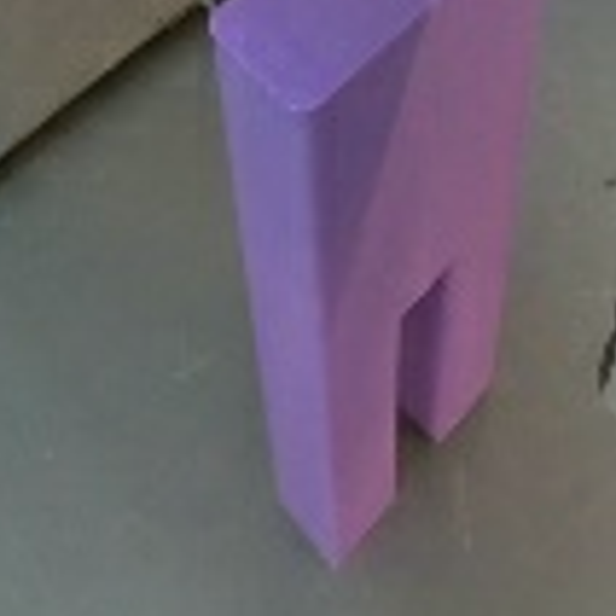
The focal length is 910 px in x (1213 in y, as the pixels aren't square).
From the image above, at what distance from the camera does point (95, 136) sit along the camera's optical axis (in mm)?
258

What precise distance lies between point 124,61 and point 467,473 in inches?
5.46

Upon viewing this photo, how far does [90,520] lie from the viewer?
20.4cm

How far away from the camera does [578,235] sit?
0.23m

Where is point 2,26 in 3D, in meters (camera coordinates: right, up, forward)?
(-0.080, 0.056, 0.246)

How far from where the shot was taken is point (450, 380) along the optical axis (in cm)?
19.3

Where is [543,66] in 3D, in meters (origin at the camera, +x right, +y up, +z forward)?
(0.068, 0.052, 0.261)

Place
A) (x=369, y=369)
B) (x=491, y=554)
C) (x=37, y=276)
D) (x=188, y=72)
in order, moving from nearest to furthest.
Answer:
1. (x=369, y=369)
2. (x=491, y=554)
3. (x=37, y=276)
4. (x=188, y=72)

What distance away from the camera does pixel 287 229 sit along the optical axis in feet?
0.44

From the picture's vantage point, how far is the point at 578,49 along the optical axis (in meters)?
0.26

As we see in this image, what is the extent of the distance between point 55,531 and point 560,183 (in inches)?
5.62

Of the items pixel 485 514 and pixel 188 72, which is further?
pixel 188 72

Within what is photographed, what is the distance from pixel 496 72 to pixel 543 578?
0.285 feet

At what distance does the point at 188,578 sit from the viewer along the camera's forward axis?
0.644 ft

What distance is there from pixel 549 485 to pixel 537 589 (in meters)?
0.02

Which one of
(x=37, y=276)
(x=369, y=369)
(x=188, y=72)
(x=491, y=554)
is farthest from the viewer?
(x=188, y=72)

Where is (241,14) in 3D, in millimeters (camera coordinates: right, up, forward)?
(-9, 30, 124)

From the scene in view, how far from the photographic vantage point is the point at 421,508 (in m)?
0.20

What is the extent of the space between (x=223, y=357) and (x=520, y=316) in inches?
2.86

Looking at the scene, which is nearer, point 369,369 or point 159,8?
point 369,369

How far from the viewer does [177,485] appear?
207 millimetres

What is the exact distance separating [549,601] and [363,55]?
0.11m

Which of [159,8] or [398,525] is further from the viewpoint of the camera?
[159,8]
